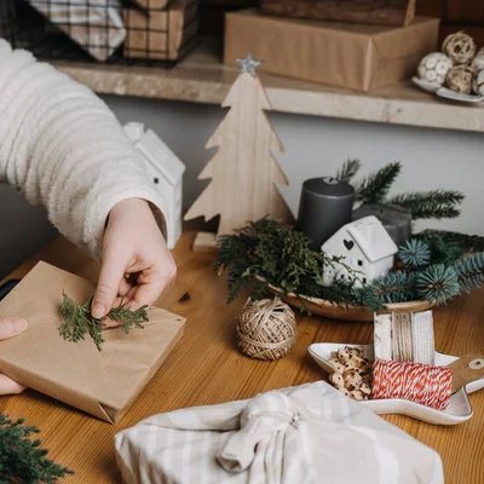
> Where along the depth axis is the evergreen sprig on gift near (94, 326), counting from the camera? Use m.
That's 1.32 m.
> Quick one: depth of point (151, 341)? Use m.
Close to 1.31 m.
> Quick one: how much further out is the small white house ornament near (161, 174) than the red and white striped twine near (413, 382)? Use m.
by 0.40 m
